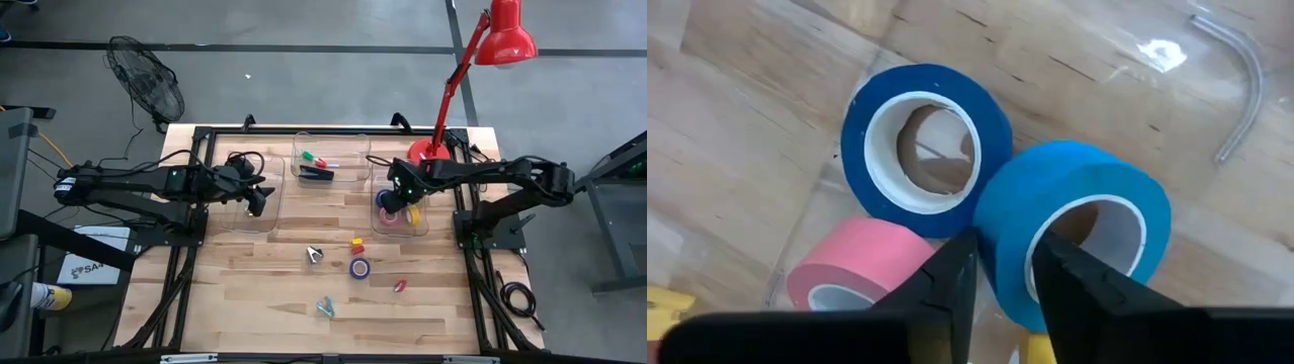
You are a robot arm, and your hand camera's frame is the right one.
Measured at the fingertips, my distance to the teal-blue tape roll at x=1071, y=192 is 0.029 meters.
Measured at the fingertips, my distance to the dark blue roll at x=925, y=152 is 0.056 meters.
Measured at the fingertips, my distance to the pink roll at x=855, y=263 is 0.050 meters.
